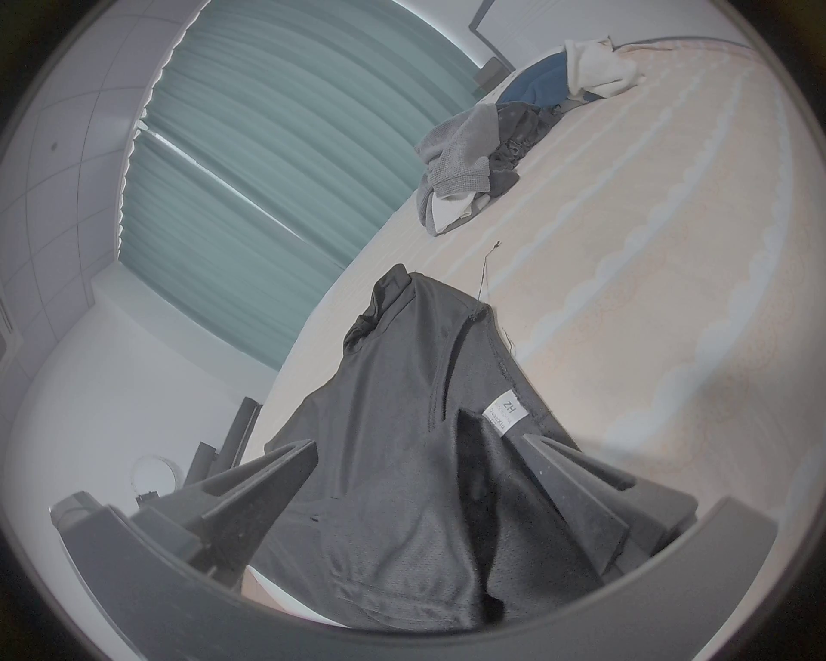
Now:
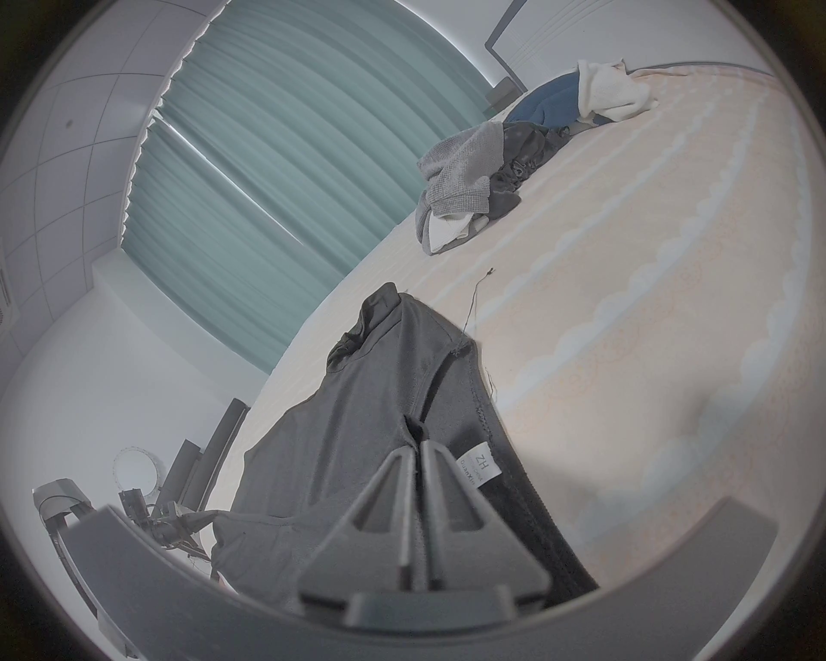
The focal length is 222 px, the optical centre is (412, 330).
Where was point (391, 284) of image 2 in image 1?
[400, 265]
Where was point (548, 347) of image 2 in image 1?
[557, 304]
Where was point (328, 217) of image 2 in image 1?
[325, 210]
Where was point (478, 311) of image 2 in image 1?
[489, 280]
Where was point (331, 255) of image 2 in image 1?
[331, 247]
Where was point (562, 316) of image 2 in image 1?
[567, 276]
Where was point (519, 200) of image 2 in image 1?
[518, 178]
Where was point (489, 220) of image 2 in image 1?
[491, 198]
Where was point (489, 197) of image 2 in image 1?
[489, 176]
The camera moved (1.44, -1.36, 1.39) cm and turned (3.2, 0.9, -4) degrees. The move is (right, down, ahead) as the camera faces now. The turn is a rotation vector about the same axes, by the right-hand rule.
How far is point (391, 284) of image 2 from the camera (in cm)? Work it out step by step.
In image 1: (400, 265)
Lens distortion: small
Corrected for the turn = (400, 265) rotated by (-3.2, -0.9, 4) degrees = (401, 277)
Disparity in x = 401 - 391 = 10 px
Pixels from centre = 401 - 412 = -11 px
Depth = (focal length · move right - pixels from centre · move ahead) / disparity = (222 · 1.44 - (-11) · 1.39) / 10 = (319.68 - (-15.29)) / 10 = 334.97 / 10 = 33.5 cm
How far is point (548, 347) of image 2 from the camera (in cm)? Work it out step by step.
In image 1: (557, 304)
Lens distortion: too large to triangulate
Estimated depth ≈ 11.8 cm
